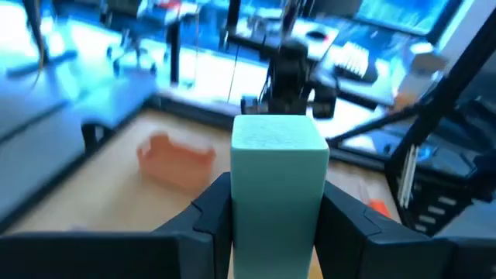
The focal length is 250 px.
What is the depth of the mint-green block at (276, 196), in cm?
8.3
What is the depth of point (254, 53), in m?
1.060
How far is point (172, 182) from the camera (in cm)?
52.8
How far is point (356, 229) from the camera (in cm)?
6.2
